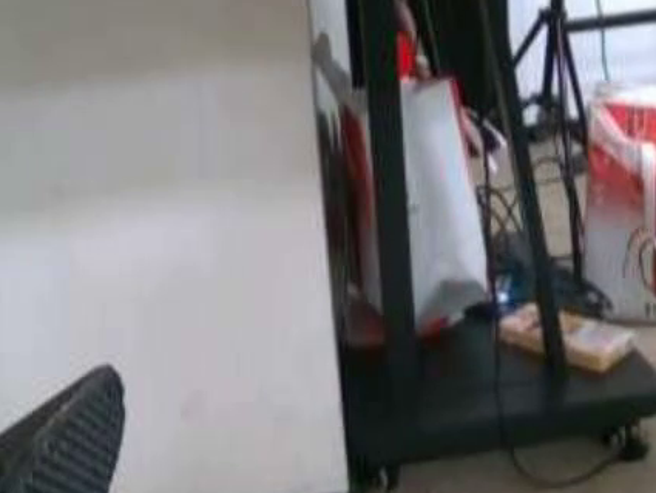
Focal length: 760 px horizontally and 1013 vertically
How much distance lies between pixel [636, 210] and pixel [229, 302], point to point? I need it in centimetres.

77.8 cm

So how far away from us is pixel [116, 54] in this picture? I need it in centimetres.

79.2 cm

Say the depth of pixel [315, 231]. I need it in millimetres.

833 mm

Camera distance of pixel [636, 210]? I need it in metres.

1.271 m

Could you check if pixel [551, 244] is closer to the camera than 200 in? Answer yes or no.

yes

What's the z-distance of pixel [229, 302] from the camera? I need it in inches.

33.3 in

